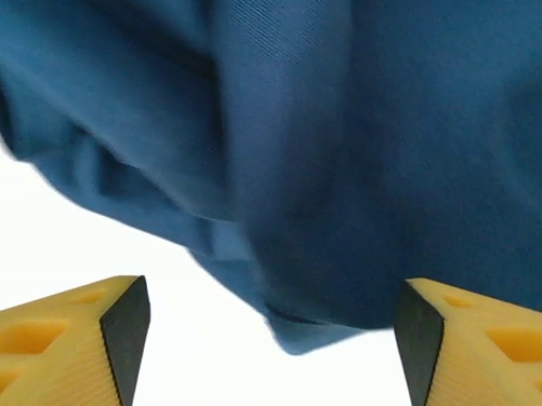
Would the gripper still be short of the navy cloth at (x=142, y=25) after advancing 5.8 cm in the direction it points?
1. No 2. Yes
1
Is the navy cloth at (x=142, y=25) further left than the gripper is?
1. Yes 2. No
1
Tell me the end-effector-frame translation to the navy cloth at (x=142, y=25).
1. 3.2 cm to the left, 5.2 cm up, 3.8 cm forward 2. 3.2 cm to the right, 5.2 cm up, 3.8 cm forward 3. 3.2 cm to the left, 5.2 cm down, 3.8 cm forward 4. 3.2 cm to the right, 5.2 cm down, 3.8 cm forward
1
